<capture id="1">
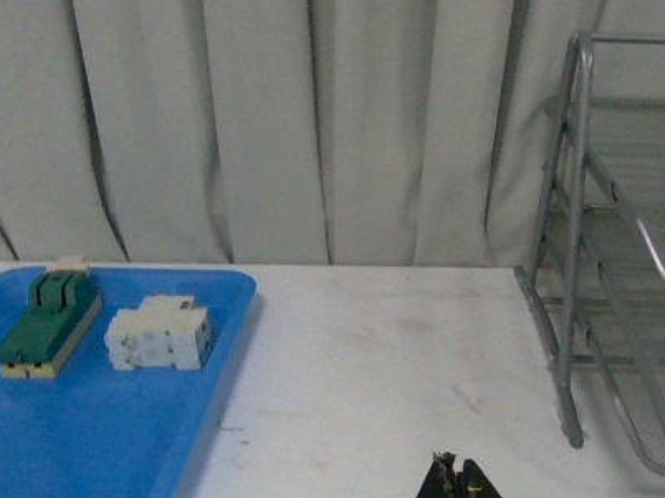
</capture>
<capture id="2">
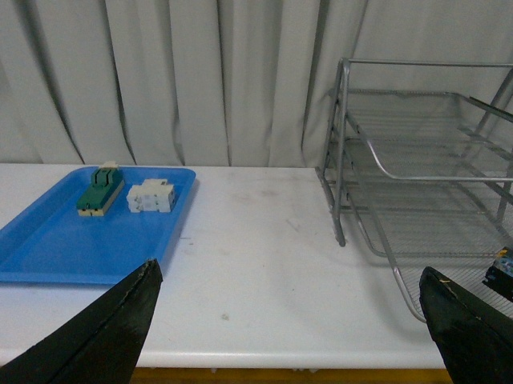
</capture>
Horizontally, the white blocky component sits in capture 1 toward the left.
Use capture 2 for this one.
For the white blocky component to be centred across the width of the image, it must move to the right.
